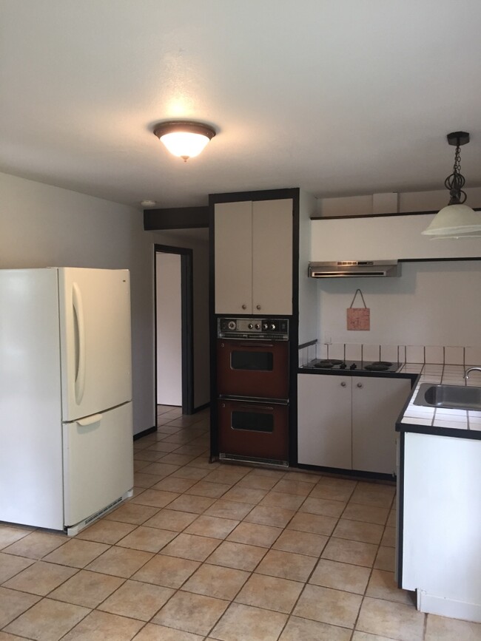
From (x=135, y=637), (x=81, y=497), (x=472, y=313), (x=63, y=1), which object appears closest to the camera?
(x=63, y=1)

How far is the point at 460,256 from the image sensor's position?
13.0 ft

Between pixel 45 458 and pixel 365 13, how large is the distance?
2886 mm

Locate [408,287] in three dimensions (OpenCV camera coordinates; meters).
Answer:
(1.39, -0.27, 4.41)

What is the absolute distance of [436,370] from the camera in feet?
13.1

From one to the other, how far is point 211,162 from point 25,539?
8.39 ft

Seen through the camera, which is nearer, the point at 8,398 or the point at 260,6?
the point at 260,6

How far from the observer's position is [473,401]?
3348 millimetres

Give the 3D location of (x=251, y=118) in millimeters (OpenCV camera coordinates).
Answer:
(54, -944, 2500)

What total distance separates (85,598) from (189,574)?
526 millimetres

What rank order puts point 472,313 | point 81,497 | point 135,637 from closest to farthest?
point 135,637 → point 81,497 → point 472,313

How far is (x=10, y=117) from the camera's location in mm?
2488

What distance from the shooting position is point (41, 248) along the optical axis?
395 centimetres

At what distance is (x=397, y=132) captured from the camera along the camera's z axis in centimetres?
273

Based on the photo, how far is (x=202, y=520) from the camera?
3453 millimetres

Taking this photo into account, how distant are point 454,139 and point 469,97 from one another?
54 cm

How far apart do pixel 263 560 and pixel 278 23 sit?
258 centimetres

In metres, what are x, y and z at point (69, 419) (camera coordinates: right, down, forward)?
(-1.03, 0.60, 3.22)

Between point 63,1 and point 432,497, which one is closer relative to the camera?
point 63,1

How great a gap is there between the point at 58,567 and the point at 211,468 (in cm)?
175

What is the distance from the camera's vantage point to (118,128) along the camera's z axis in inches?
104

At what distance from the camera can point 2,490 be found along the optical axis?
3379 millimetres
